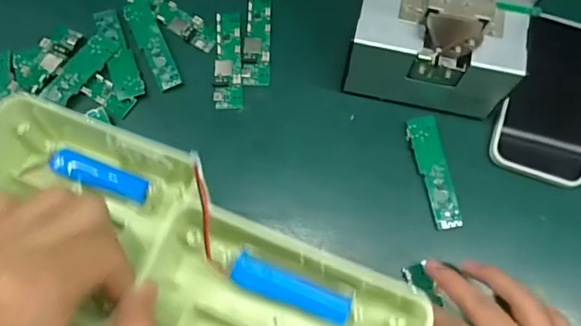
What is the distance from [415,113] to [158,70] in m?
0.223

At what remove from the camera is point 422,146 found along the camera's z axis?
0.383m

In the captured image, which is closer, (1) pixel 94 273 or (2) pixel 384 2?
(1) pixel 94 273

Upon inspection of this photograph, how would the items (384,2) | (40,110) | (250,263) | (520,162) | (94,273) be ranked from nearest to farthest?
(94,273)
(250,263)
(40,110)
(384,2)
(520,162)

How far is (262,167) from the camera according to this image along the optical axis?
393mm

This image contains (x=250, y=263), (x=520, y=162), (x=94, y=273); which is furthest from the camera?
(x=520, y=162)

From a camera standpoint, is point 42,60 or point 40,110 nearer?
point 40,110

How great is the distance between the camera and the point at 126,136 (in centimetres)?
29.7

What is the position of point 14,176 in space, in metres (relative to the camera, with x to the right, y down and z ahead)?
(-0.168, 0.008, 0.290)

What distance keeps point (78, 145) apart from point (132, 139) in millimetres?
59

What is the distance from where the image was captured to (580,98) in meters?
0.395

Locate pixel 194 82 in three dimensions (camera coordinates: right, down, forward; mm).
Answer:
(-83, -69, 406)

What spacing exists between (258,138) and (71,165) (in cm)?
14.8

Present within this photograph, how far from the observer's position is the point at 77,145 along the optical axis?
1.080ft

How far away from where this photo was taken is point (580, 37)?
1.326 ft

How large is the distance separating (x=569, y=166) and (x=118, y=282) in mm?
344

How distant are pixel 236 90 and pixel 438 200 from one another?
19.1 centimetres

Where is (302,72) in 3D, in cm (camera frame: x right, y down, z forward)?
(1.0, -7.9, 40.7)

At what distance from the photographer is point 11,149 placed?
313mm

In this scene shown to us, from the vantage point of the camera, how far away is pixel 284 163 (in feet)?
1.304

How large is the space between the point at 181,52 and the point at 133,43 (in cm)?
4.3

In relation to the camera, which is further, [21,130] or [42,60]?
[42,60]

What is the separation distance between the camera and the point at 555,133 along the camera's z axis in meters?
0.387
